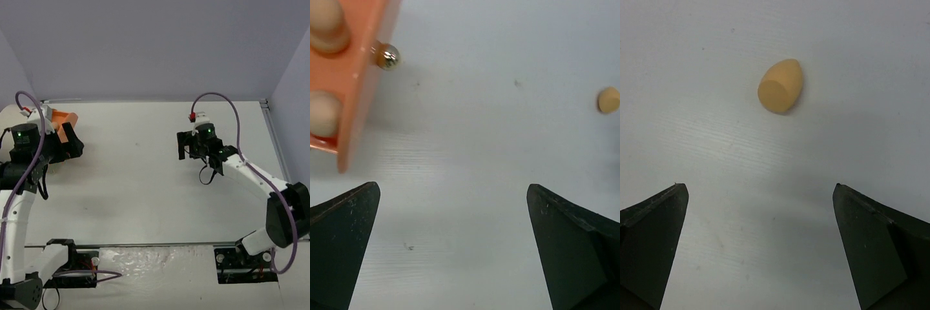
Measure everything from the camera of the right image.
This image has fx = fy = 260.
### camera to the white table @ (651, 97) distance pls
275 mm.

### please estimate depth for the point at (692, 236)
266 mm.

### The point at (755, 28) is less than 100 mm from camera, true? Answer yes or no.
No.

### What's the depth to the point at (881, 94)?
274 mm.

